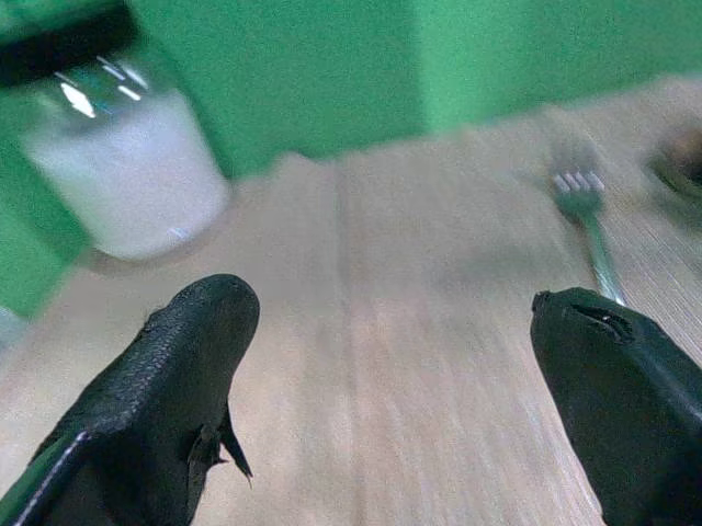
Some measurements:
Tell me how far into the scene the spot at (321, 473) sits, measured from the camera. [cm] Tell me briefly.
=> The depth is 19.4 centimetres.
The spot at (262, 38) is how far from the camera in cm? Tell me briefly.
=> 32.8 centimetres, roughly.
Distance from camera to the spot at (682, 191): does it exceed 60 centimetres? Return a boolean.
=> false
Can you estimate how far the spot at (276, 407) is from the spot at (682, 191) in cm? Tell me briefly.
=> Around 25.5 centimetres.
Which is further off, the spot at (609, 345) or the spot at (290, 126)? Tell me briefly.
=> It would be the spot at (290, 126).
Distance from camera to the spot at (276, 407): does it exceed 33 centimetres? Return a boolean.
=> false
